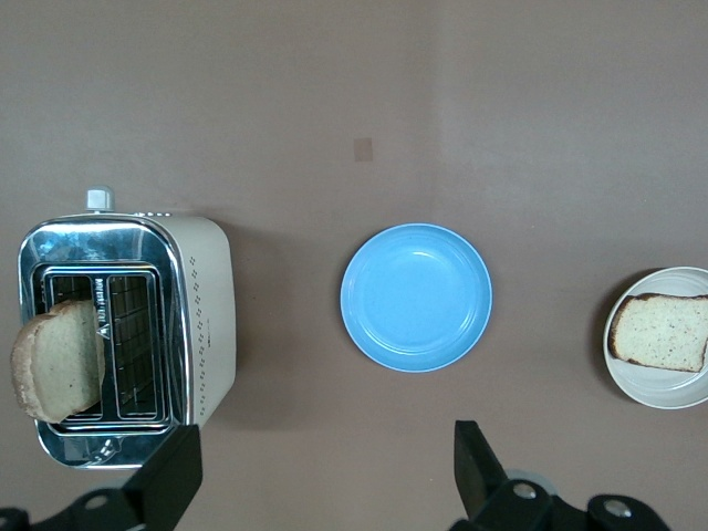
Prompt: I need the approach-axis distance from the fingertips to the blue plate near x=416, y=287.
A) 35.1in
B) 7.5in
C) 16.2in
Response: C)

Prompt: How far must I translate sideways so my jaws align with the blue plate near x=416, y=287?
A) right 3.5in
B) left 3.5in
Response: A)

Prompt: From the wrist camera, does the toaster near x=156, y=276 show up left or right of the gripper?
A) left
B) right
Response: A)

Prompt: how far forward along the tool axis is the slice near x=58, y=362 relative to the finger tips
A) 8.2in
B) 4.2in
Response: A)

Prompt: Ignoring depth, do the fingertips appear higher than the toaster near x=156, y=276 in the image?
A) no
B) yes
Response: A)

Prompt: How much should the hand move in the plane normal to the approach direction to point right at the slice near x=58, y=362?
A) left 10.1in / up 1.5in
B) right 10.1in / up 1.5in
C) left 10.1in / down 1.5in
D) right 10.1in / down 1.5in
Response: C)

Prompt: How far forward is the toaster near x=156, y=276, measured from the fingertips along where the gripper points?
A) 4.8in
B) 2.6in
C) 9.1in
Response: C)

